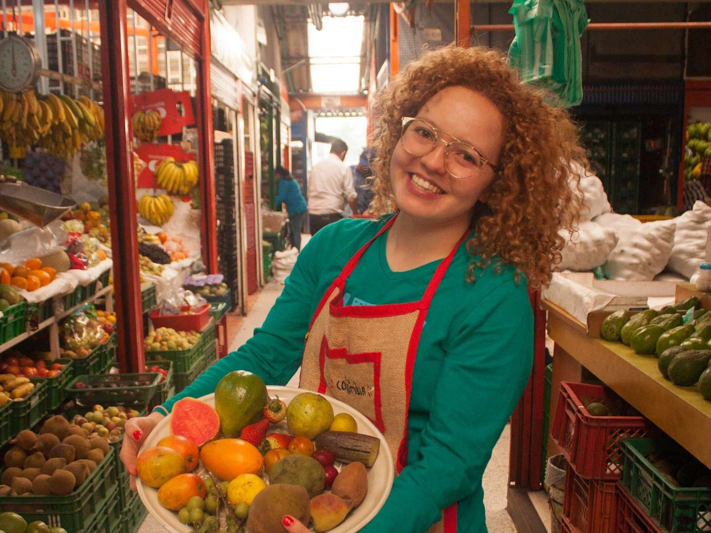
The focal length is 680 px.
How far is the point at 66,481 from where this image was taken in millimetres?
2649

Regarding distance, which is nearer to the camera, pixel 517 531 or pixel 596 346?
pixel 596 346

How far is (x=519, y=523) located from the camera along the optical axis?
3.35 metres

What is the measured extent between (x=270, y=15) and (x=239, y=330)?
9752mm

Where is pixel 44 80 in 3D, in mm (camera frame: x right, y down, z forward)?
(-2429, -1452, 5166)

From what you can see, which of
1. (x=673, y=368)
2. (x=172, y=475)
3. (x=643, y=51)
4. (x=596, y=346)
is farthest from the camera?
(x=643, y=51)

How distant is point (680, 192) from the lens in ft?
32.3

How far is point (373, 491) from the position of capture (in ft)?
4.03

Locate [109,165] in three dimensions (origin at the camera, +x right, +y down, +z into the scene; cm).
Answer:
(-140, -57, 378)

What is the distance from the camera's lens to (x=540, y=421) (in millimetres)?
3570

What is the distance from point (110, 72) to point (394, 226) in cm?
267

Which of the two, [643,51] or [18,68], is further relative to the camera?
[643,51]

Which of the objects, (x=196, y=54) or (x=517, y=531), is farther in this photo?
(x=196, y=54)

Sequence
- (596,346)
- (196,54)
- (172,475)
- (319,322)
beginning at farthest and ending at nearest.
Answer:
(196,54), (596,346), (319,322), (172,475)

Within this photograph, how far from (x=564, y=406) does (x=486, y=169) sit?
1615mm

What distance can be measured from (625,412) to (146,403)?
2.42 metres

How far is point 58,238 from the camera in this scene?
155 inches

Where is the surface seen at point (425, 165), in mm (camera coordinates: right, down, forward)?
(145, -212, 1431)

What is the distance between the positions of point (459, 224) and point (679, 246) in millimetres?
2593

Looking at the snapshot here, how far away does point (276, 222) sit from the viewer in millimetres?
10920

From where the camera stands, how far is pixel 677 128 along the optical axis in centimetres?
984

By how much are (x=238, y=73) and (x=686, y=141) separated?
6.42 metres

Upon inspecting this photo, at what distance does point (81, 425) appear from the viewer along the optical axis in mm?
3333
